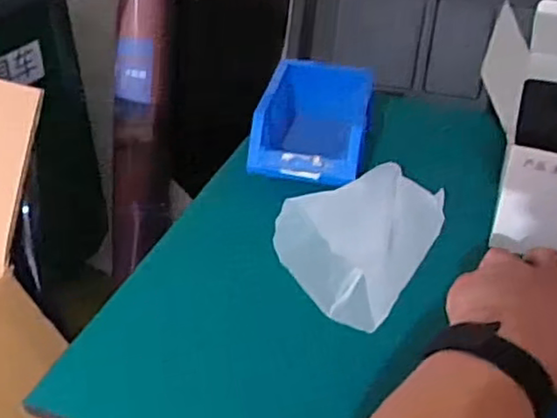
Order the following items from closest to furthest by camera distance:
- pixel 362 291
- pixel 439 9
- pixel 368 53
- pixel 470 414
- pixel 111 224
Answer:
pixel 470 414
pixel 362 291
pixel 439 9
pixel 368 53
pixel 111 224

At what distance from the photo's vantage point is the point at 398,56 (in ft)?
3.496

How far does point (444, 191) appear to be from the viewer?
0.666 m

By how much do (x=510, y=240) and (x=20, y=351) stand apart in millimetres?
498

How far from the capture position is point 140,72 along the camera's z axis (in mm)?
1322

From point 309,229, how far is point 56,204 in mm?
859

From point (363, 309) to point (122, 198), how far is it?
3.008ft

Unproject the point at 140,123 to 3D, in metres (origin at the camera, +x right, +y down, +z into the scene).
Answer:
(-0.290, -0.179, 1.371)

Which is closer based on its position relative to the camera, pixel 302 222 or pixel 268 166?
pixel 302 222

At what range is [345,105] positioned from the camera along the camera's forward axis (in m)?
0.716

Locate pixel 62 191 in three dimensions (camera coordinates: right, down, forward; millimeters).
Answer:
(-438, -35, 1330)

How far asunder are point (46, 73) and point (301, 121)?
66.3cm

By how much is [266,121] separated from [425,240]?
0.219 meters

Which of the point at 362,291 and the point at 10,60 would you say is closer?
the point at 362,291

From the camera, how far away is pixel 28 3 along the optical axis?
1.107 metres

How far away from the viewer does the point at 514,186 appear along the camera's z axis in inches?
23.33

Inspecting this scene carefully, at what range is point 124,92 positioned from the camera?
134.0cm

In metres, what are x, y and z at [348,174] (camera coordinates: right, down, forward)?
(0.074, -0.036, 0.681)

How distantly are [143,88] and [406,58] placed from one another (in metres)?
0.560

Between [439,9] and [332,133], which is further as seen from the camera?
[439,9]

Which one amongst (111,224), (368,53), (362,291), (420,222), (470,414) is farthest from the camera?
(111,224)

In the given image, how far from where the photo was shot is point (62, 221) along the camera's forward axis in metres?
1.326

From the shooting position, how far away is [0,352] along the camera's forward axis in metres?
0.654
